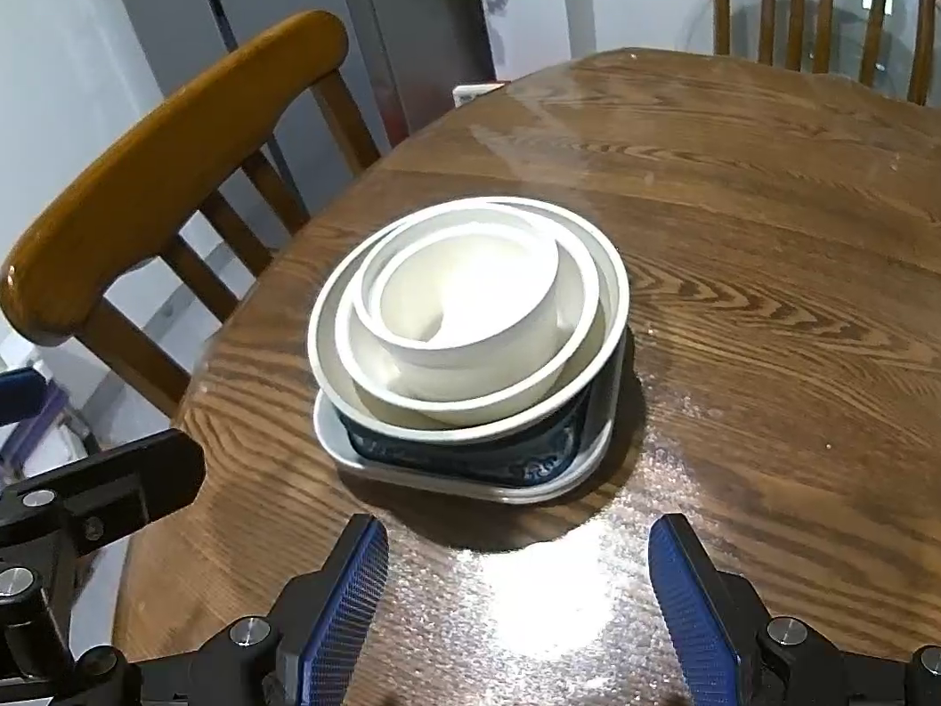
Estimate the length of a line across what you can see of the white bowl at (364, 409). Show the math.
Actual size ≈ 13.8 cm
Edges: (318, 384), (618, 257)
Apparent size = √((618 − 318)² + (384 − 257)²) = 326 px
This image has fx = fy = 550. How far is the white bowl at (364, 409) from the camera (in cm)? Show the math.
Distance = focal length × actual size ÷ apparent size = 550 × 13.8 ÷ 326 = 23.3 cm
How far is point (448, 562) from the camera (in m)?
0.231
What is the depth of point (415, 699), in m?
0.195
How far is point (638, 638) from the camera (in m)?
0.200
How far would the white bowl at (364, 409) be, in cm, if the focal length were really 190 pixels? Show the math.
Distance = focal length × actual size ÷ apparent size = 190 × 13.8 ÷ 326 = 8.0 cm
